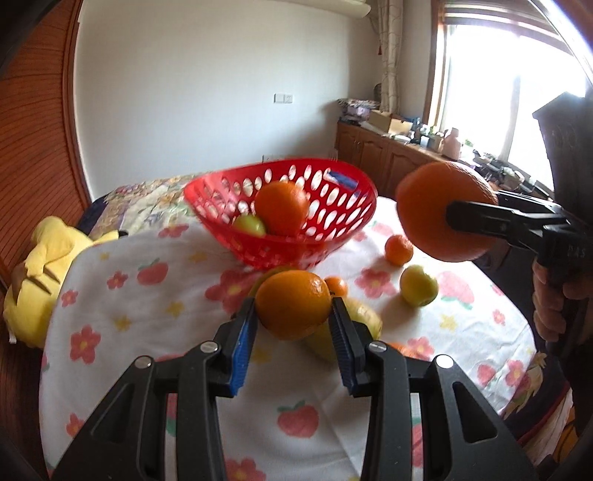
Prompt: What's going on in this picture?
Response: A gripper holds an orange fruit over a table with a flowered cloth, a basket and more fruit, while a hand on the right holds another gripper with a fruit in it.

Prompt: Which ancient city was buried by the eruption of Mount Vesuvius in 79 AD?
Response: Pompeii was buried by that eruption, along with nearby towns such as Herculaneum.

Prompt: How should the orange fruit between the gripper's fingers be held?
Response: Grip it gently but firmly around its sides so it doesn't get bruised or slip.

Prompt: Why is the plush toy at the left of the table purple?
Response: It's not purple, it's yellow.

Prompt: how much behind the small orange at (x=293, y=303) is the red basket at (x=282, y=207)
Response: About 8.1 inches further away.

